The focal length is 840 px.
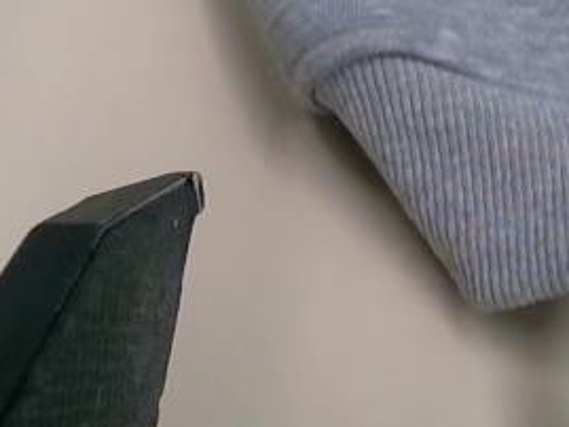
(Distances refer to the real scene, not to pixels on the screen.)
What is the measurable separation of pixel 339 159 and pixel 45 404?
0.345 feet

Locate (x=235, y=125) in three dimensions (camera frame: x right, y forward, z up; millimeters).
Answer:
(-10, 172, 18)

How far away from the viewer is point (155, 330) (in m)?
0.092

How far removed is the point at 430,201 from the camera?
0.483ft

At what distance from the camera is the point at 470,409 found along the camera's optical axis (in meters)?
0.136

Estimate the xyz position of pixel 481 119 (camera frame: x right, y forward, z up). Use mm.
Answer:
(36, 148, 17)

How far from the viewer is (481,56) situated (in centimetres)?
15.6

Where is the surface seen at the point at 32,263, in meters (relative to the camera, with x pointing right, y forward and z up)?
(-0.021, 0.076, -0.004)

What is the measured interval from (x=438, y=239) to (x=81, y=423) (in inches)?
3.42

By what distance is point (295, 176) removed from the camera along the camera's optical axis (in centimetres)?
16.3

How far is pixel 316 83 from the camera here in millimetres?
159

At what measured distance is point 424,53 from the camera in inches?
6.09

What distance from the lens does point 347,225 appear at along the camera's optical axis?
0.154 m

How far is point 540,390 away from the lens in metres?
0.137

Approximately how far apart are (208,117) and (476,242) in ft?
0.206
